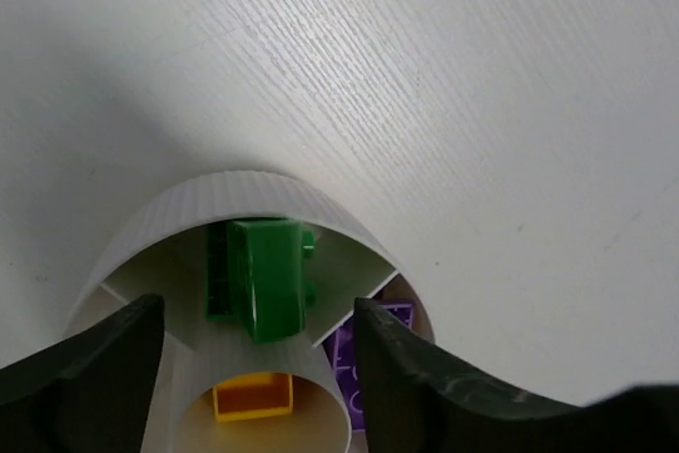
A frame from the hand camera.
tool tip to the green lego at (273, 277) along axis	0.7 cm
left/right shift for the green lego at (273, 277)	right by 0.5 cm
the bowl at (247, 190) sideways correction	left by 0.5 cm
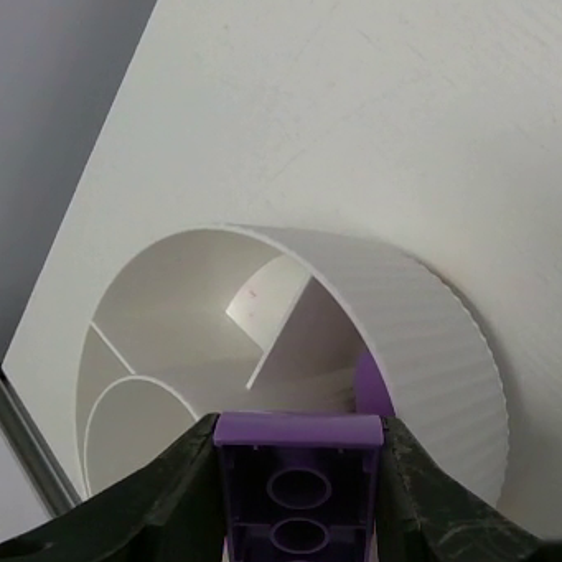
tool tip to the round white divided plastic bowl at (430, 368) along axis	3.4 cm
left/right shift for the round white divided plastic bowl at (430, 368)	right by 3.5 cm
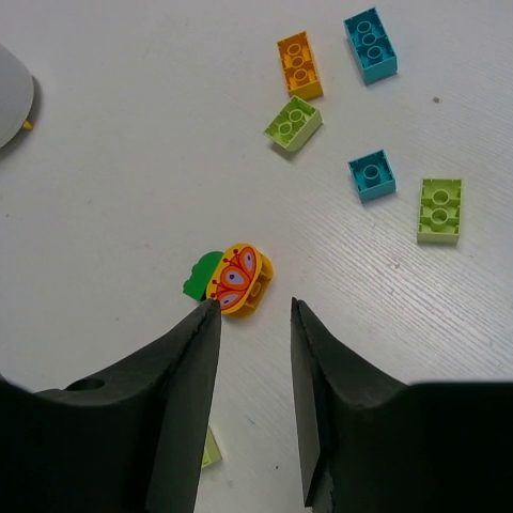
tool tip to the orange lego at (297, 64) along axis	33.1 cm
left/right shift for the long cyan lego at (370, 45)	right by 9.4 cm
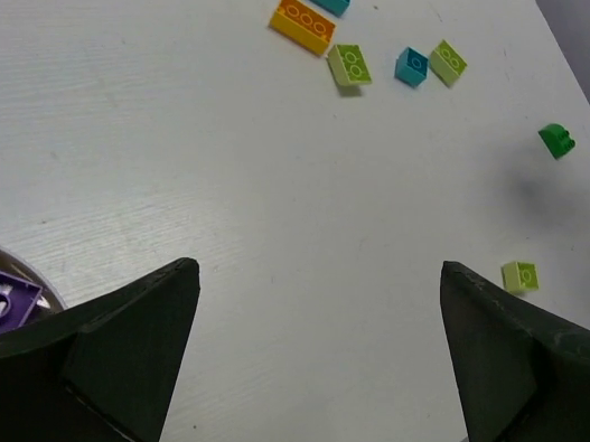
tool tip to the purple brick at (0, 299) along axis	2.2 cm
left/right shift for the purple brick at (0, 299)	left by 15.9 cm
